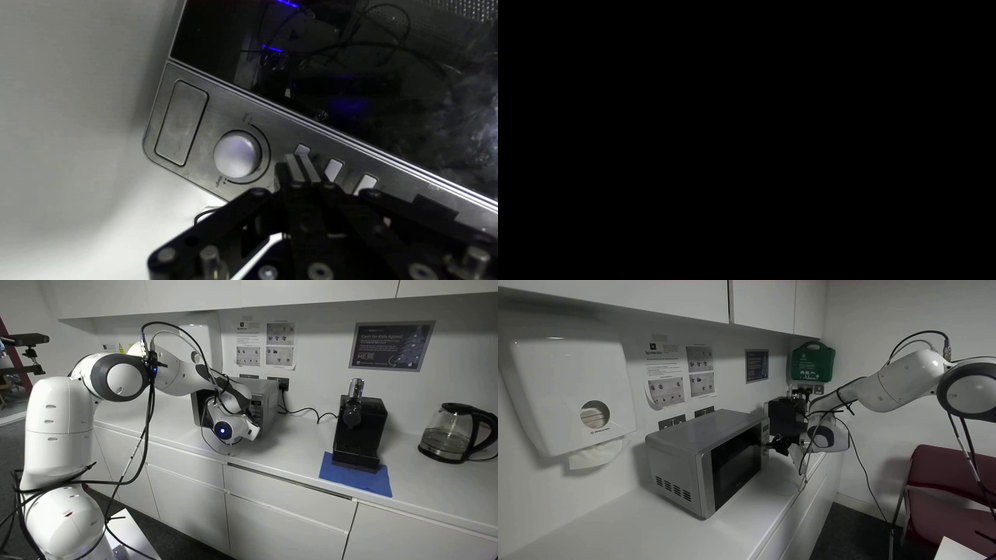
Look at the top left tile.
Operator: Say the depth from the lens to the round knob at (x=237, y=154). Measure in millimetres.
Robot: Approx. 189 mm.
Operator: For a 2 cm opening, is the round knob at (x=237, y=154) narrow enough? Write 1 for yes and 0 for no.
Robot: 0
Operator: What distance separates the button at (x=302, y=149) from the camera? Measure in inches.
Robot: Approx. 7.3 in.
